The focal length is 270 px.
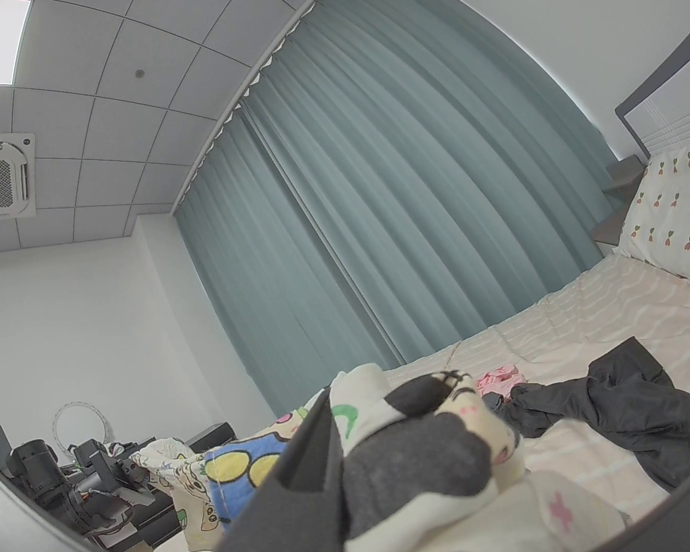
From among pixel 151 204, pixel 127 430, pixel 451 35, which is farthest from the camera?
pixel 151 204

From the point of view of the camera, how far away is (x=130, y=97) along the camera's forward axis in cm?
139.1

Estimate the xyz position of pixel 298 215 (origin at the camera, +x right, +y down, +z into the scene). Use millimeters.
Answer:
(-343, -442, 1938)

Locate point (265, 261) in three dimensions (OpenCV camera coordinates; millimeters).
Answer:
(-668, -111, 2208)

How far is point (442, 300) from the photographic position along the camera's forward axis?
1.54m

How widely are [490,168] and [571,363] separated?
3.578ft

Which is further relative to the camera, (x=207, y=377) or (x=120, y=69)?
(x=207, y=377)

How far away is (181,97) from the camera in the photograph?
1685mm

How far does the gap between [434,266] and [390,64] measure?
1.28 m

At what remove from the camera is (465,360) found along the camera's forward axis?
1.04 metres

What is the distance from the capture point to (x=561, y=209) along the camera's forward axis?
112.4 cm

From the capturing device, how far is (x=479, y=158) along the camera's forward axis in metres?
1.27

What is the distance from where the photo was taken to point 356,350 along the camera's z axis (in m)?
1.92

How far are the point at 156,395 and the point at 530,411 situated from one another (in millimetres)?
2920

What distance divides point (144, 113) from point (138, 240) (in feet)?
5.16

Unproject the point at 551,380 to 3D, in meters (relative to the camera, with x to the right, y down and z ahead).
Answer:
(0.504, 0.268, 0.545)

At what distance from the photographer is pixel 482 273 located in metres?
1.40

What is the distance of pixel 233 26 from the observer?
53.86 inches

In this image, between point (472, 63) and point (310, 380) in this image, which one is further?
point (310, 380)

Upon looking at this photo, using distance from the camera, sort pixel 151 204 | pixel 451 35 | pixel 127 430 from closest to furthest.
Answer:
pixel 451 35
pixel 127 430
pixel 151 204

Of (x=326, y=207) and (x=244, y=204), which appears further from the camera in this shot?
(x=244, y=204)

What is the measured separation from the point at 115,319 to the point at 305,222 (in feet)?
7.39

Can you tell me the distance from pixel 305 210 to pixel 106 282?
2.39 m
